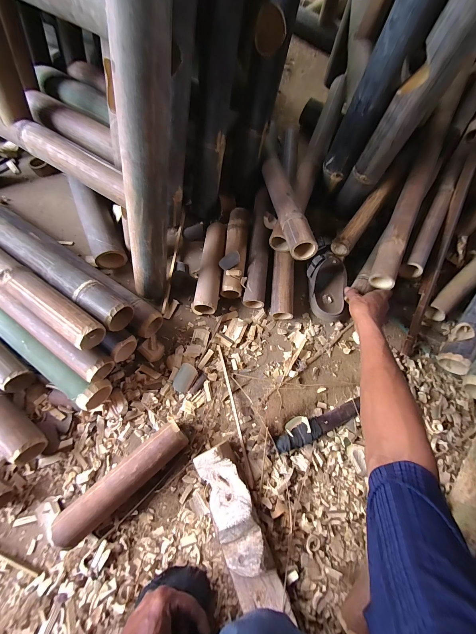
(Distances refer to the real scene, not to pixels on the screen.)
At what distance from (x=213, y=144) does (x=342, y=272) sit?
0.437 metres

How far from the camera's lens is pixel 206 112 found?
525 millimetres

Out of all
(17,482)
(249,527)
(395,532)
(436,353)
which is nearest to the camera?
(395,532)

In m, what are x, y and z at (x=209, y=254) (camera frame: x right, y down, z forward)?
(-0.071, -0.155, 0.605)

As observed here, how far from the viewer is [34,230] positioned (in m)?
0.596

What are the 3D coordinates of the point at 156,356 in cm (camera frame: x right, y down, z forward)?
(-18.6, 9.0, 56.1)

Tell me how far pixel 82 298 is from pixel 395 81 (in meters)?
0.719

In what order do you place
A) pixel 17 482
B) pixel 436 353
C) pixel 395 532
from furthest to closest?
pixel 436 353
pixel 17 482
pixel 395 532

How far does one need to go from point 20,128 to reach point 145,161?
318 millimetres

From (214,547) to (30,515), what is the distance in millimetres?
336

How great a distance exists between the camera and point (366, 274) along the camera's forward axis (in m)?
0.587

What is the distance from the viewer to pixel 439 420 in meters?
0.522

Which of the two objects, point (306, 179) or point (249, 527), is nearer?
point (249, 527)

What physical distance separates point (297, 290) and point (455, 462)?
492 millimetres

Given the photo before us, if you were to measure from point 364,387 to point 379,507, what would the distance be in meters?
0.174

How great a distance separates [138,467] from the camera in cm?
43.2

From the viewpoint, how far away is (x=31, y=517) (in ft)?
1.448

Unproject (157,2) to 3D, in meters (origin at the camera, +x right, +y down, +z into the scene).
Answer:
(-0.085, -0.331, 0.258)

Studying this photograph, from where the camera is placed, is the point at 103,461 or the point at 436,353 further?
the point at 436,353

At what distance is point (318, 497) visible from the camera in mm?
473

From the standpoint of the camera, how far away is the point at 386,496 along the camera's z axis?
0.252m

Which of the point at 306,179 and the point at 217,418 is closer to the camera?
the point at 217,418

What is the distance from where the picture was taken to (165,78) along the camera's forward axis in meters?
0.312
